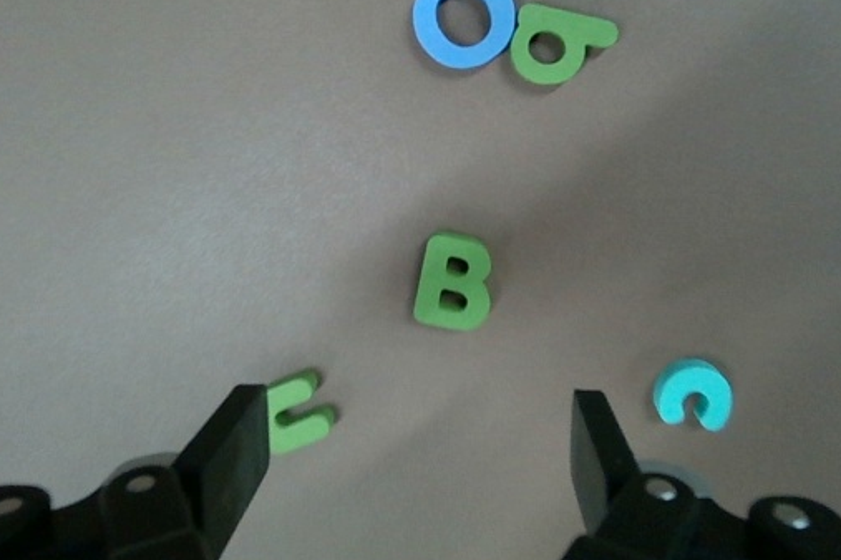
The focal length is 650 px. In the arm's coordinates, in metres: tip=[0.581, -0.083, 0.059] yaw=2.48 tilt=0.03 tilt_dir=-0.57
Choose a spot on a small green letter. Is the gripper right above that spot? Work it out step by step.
Small green letter: at (452, 300)
Where the gripper would land: (435, 348)
Error right in the picture ≈ 0.006 m
Error up in the picture ≈ 0.018 m
Picture right, in the arm's axes = (cos(yaw), sin(yaw)) = (cos(2.48), sin(2.48)) = (-0.789, 0.614)
Picture up, in the arm's axes = (-sin(yaw), cos(yaw)) = (-0.614, -0.789)
Move = error right * picture right + error up * picture up = 0.006 * (-0.789, 0.614) + 0.018 * (-0.614, -0.789) = (-0.016, -0.011) m
New position = tip + move = (0.581, -0.083) + (-0.016, -0.011) = (0.565, -0.094) m
Length of the move = sqrt((-0.016)^2 + (-0.011)^2) = 0.019 m
Lined up (within 0.02 m)? 0.019 < 0.02, so yes
